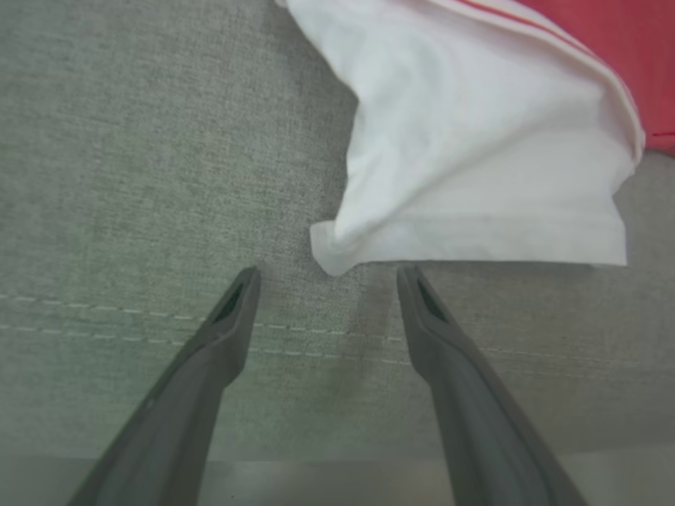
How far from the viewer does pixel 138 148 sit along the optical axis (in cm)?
9.4

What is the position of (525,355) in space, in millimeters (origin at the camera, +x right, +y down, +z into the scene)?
(74, 40, 133)

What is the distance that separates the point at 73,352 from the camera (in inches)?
3.63

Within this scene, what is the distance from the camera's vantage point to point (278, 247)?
105mm

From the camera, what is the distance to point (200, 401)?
66 millimetres

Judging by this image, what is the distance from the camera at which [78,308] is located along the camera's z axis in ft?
0.296

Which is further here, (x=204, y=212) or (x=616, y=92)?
(x=616, y=92)

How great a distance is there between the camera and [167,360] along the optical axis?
9.9 centimetres

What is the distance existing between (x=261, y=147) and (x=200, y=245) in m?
0.035

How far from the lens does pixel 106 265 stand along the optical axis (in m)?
0.091

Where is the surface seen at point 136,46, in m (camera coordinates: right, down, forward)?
(-0.059, -0.061, 0.098)

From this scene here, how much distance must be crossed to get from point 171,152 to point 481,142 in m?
0.097

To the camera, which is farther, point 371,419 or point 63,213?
point 371,419

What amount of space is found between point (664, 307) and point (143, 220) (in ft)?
0.719

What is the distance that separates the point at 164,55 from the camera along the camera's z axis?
0.329ft

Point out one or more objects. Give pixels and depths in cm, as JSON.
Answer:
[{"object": "white sleeve", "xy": [486, 161], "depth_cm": 12.2}]

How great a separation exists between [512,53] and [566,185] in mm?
52
